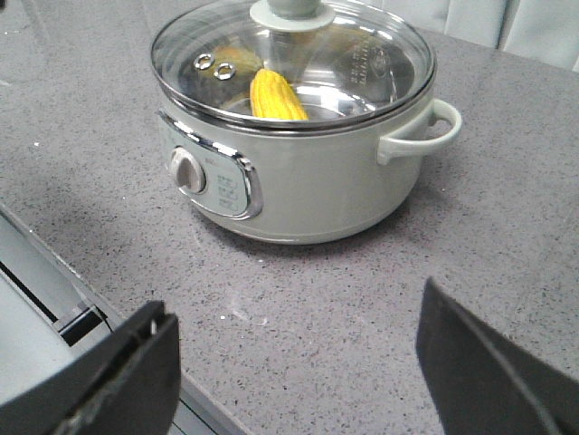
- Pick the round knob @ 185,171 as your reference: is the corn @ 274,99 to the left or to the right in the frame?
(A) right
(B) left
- A
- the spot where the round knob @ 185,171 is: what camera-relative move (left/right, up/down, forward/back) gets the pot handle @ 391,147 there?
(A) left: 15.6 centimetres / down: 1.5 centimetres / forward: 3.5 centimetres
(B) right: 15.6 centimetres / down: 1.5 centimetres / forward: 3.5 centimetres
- A
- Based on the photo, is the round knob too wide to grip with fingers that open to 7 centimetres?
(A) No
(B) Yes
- A
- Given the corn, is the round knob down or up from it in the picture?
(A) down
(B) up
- A
